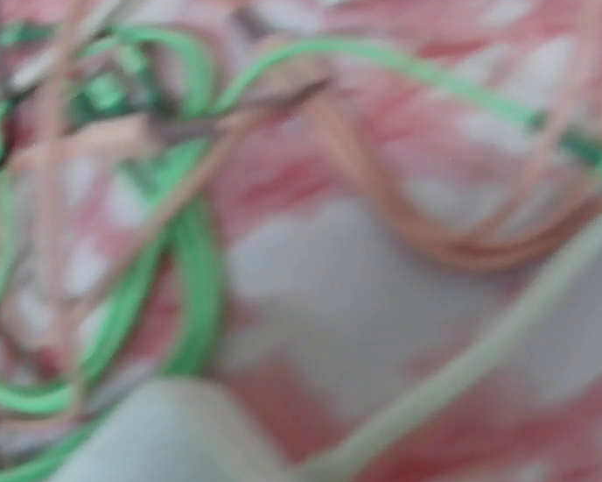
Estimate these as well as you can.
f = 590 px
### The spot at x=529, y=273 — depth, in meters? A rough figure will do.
0.13 meters.

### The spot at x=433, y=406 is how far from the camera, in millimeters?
126 millimeters.

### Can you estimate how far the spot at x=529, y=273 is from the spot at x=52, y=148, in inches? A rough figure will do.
6 inches.

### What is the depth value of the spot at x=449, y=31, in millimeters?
151 millimeters.

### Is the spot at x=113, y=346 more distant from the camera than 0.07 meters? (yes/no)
Yes.

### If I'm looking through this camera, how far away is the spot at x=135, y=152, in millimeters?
167 millimeters.

